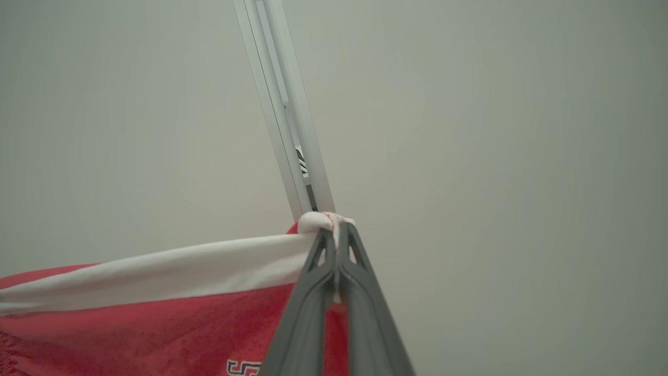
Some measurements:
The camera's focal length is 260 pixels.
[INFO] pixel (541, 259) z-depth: 16.4 inches
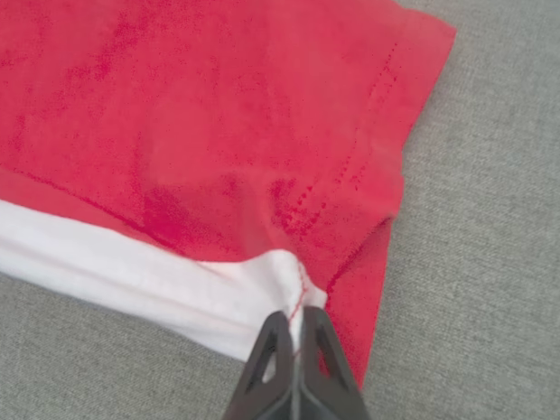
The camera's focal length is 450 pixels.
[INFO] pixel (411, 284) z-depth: 5.4 inches
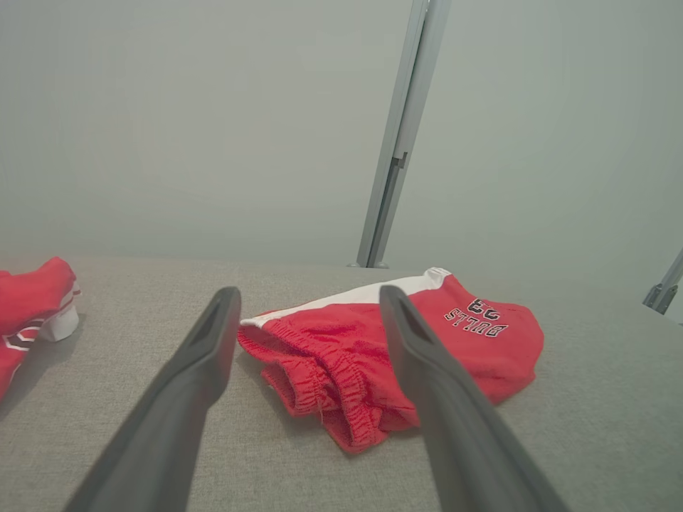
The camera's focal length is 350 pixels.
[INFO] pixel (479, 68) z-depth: 27.8 inches
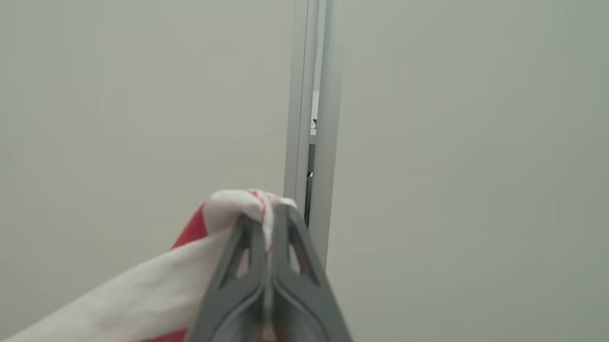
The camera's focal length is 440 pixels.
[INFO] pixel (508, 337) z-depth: 25.2 inches
